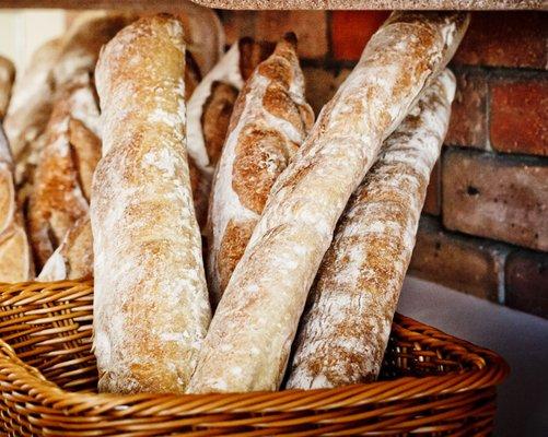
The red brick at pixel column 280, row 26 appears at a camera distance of 207.0 cm.
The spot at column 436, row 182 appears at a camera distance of 176.8 cm.
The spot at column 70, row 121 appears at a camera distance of 193.0 cm.
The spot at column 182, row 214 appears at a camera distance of 154.9 cm.
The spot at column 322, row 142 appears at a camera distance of 150.1 cm.
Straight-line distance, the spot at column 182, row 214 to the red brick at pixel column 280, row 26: 62.7 cm.
